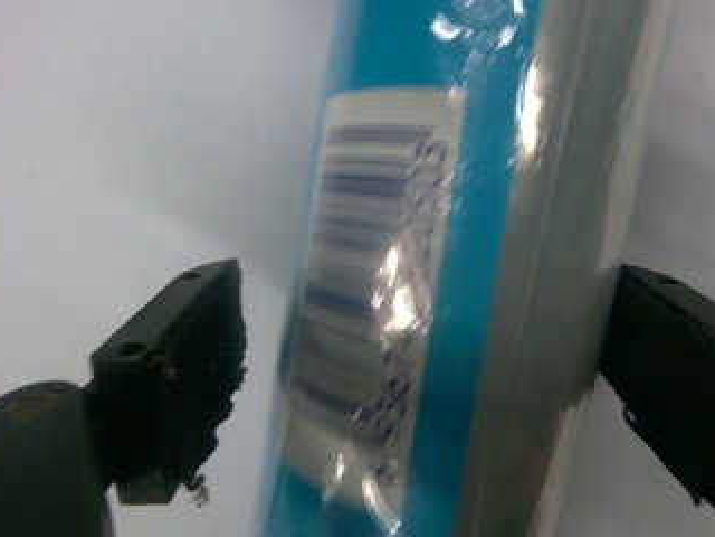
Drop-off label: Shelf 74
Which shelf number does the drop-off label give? The label gives shelf 74.
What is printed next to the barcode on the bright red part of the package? The part of the package around the barcode is blue, not red, and there are digits printed beside the barcode.
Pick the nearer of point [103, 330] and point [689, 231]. point [689, 231]
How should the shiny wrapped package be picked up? Grip its sides gently but firmly.
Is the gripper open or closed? The gripper is open, with its two fingers on either side of the package.
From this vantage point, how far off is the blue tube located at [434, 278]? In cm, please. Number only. 6.6
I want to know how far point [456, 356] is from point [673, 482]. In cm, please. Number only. 9.8
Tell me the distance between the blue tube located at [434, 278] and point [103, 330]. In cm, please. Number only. 11.3
